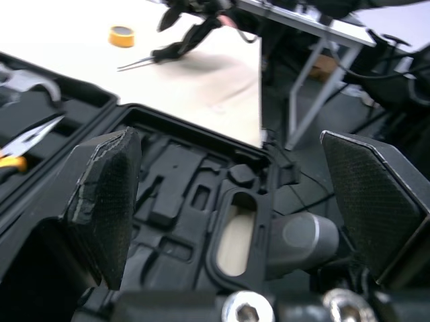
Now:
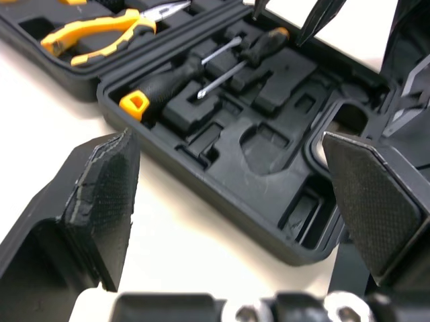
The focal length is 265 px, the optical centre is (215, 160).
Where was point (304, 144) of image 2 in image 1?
[205, 255]
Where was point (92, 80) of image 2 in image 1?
out of view
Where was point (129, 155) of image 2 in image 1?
on the gripper
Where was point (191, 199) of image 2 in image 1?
out of view
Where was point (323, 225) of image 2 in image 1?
out of view
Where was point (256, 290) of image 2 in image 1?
out of view
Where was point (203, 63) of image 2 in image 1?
hidden
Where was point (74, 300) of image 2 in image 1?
on the gripper
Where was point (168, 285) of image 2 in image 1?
out of view
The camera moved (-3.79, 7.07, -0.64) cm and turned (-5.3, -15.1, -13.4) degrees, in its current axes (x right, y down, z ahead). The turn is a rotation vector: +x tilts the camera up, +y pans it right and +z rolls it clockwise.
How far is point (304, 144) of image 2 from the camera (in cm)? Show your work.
Match in image 1: (205, 255)
Lens distortion: small
Corrected for the turn = (205, 255) rotated by (5.3, 15.1, 13.4) degrees = (256, 233)
Parallax in y = 233 - 144 = 89 px
Pixels from centre = 233 - 160 = 73 px
Depth = (focal length × move down - pixels from centre × move ahead) / parallax = (265 × 7.07 - 73 × (-0.64)) / 89 = (1873.55 - (-46.72)) / 89 = 1920.27 / 89 = 21.6 cm
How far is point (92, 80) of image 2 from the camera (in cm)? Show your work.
Match in image 1: out of view, so can't triangulate
Estimated depth ≈ 20.1 cm
